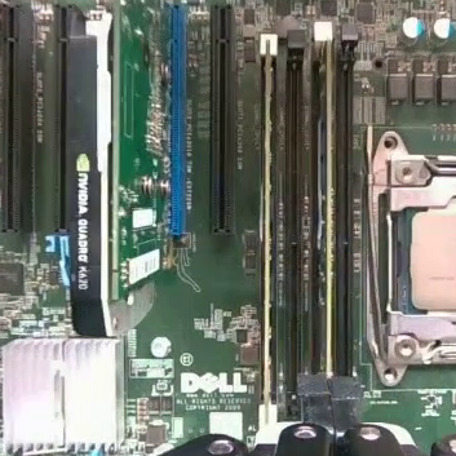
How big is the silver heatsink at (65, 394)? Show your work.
Actual size ≈ 4.5 cm
Endpoints: (3, 394), (123, 394)
Apparent size = 123 − 3 = 120 px
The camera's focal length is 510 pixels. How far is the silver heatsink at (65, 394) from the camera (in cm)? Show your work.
Depth = focal length × actual size / apparent size = 510 × 4.5 / 120 = 19.1 cm
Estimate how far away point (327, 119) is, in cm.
20.4
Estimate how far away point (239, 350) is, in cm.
20.8
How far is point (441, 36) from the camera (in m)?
0.202
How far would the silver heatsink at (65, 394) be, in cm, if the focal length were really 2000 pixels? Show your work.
Depth = focal length × actual size / apparent size = 2000 × 4.5 / 120 = 75.0 cm
